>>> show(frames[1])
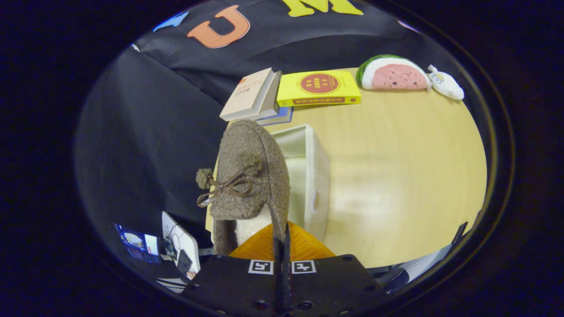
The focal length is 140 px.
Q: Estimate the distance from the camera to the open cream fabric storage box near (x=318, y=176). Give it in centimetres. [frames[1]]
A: Around 23.2 cm
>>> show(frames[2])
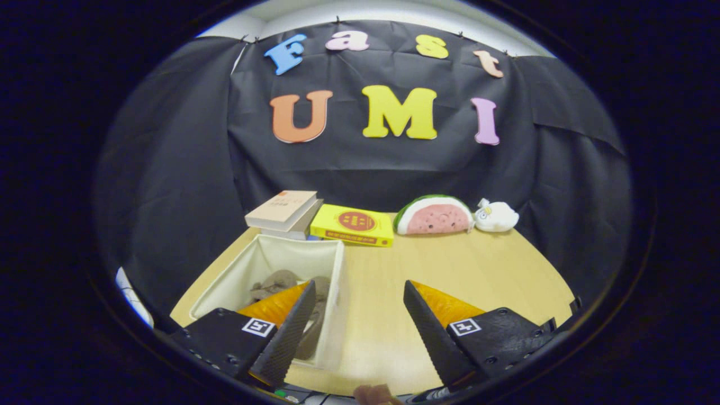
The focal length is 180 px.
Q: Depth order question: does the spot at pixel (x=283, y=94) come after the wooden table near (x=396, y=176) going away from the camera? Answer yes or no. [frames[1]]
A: Yes
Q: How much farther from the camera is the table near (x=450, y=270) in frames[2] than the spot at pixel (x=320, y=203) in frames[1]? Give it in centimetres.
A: 20.5 cm
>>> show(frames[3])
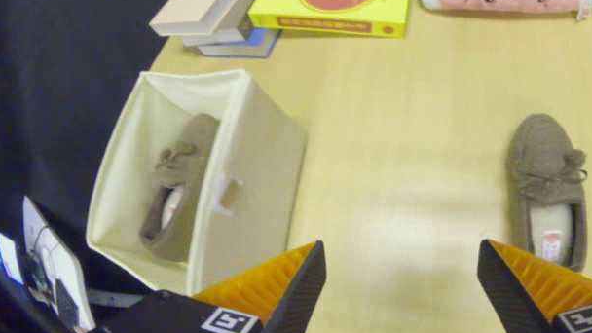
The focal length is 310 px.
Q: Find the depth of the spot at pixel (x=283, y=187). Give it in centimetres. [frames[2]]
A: Around 89.4 cm
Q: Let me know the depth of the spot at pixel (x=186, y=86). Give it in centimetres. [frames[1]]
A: Around 64.7 cm
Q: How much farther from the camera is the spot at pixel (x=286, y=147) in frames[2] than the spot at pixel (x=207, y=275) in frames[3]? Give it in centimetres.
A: 56.7 cm
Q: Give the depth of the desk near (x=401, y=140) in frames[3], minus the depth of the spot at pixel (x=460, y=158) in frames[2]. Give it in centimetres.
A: -42.0 cm
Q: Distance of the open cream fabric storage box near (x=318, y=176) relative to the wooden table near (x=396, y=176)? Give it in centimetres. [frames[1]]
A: Around 22.0 cm
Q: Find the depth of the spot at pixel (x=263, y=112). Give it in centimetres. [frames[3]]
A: Around 34.6 cm
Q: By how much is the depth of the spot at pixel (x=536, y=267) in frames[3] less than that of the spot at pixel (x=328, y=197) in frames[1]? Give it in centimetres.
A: 20.9 cm
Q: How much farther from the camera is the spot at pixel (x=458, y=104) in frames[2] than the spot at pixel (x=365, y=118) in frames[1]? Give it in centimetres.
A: 34.4 cm
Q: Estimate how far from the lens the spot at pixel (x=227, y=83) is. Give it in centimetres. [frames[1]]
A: Around 72.0 cm
